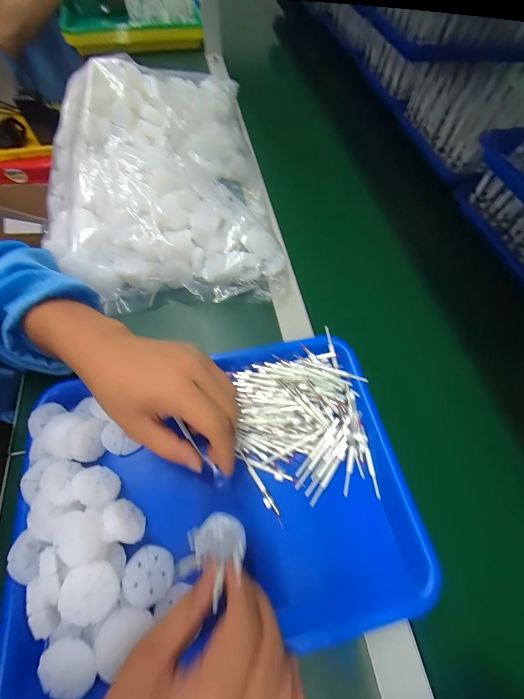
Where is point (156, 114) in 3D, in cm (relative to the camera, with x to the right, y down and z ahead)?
(-15.9, -35.4, 42.5)

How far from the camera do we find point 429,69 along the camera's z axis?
23.79 inches

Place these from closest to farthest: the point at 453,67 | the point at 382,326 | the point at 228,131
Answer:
the point at 228,131 < the point at 453,67 < the point at 382,326

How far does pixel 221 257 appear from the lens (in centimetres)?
36.0

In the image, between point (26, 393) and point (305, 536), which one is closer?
point (305, 536)

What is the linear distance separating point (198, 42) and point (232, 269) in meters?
0.500

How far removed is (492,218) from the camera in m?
0.438

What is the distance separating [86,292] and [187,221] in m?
0.164

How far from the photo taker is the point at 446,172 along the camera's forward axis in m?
0.516

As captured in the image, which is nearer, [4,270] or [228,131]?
[4,270]

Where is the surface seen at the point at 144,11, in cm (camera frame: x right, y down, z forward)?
(-23.7, -68.2, 57.0)

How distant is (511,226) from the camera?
1.387 feet

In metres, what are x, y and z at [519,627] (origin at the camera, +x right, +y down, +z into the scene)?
(0.499, 0.539, 0.548)

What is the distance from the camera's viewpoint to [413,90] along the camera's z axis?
2.041 feet

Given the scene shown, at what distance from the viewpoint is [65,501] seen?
0.747 feet

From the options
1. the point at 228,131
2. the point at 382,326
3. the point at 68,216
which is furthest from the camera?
the point at 382,326

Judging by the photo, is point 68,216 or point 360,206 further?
point 360,206

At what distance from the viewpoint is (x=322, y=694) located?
9.85 inches

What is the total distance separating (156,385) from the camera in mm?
211

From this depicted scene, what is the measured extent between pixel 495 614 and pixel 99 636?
77.9 centimetres

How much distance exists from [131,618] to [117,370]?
0.603 ft

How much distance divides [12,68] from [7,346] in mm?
1004

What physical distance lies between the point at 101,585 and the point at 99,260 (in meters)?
0.326
